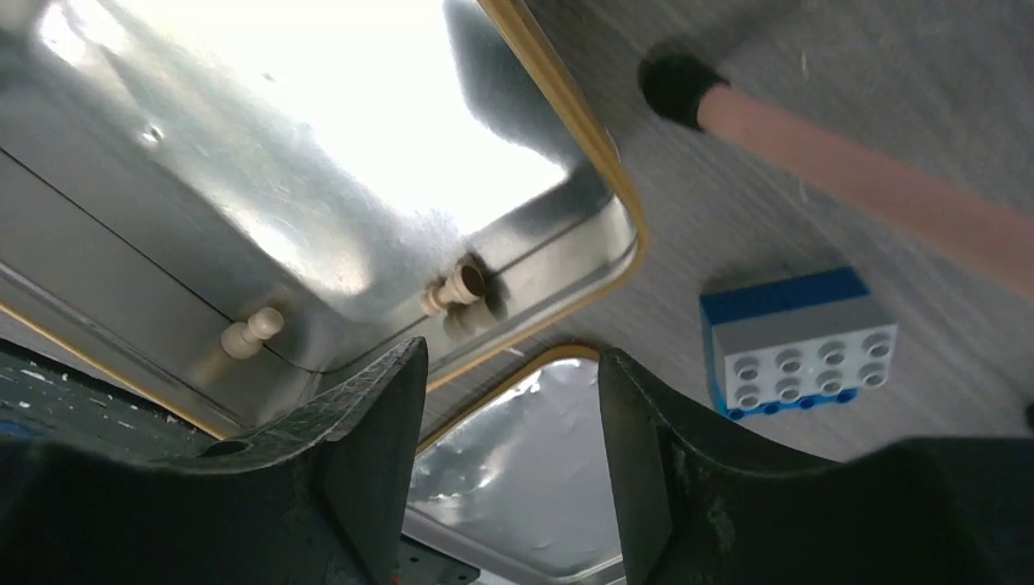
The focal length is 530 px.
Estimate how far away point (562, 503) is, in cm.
33.6
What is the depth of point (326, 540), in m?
0.073
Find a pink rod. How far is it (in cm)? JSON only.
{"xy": [974, 230], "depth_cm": 10.4}
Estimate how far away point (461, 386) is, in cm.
27.1
